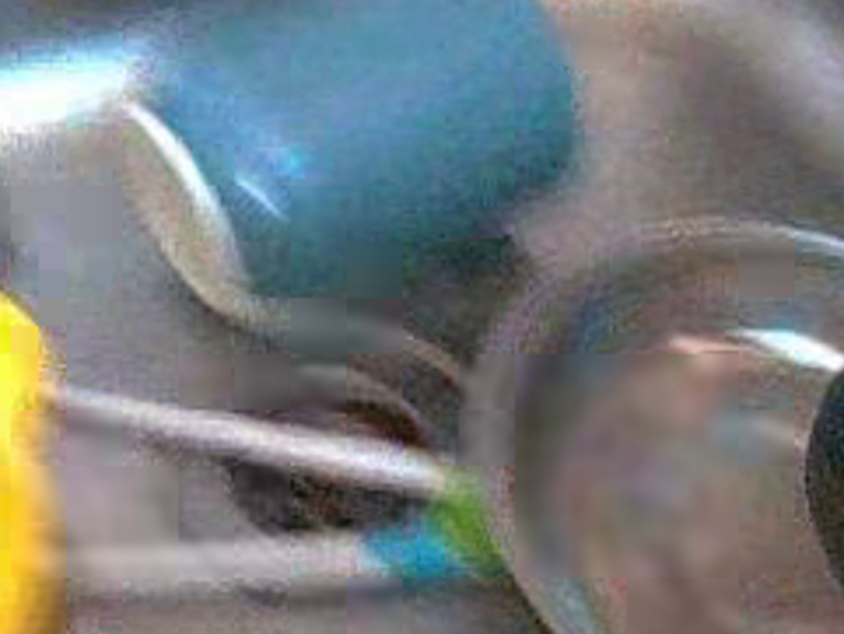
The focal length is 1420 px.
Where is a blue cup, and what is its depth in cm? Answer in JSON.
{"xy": [355, 120], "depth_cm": 32.4}
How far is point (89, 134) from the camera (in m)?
0.39
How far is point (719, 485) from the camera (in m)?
0.32
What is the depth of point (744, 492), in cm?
31.8
